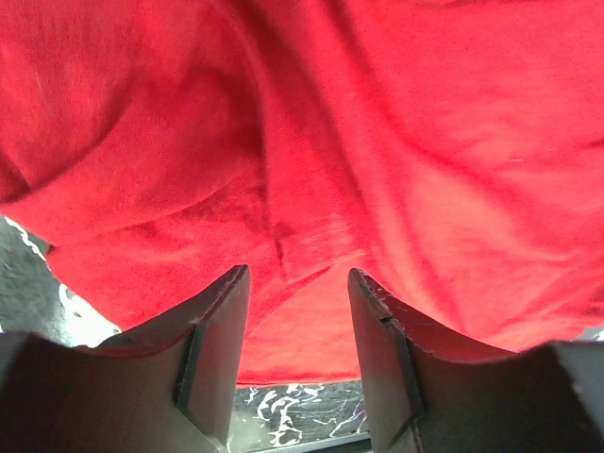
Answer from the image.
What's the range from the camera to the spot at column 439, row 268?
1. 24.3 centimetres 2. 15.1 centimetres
1
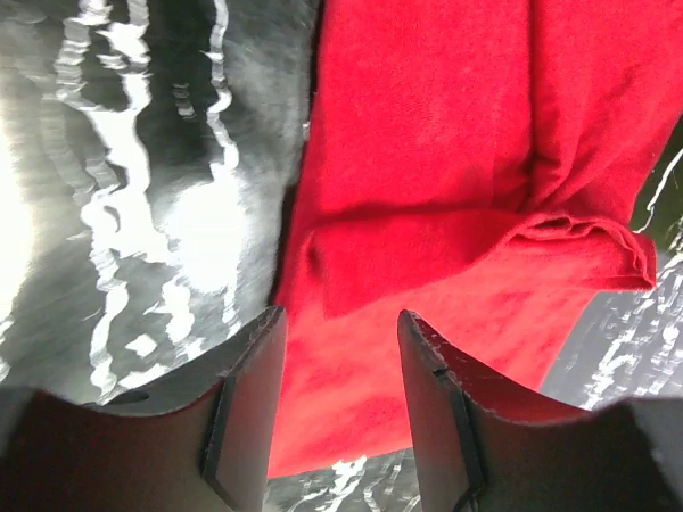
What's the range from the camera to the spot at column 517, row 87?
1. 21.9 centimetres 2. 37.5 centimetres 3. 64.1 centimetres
1
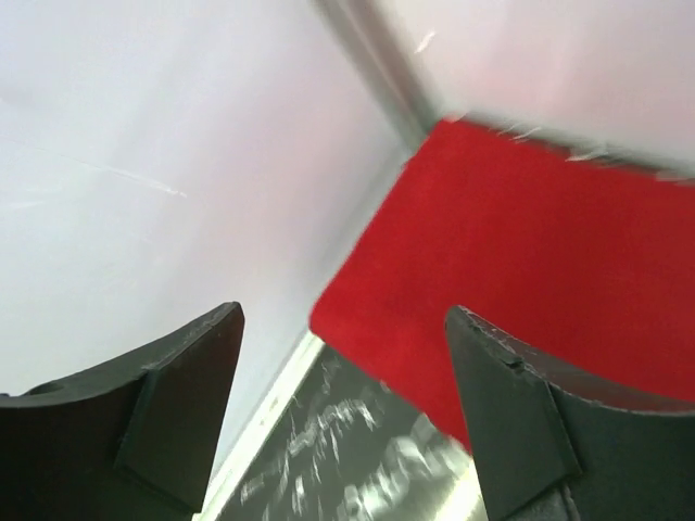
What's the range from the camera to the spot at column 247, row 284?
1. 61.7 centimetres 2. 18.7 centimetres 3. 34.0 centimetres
3
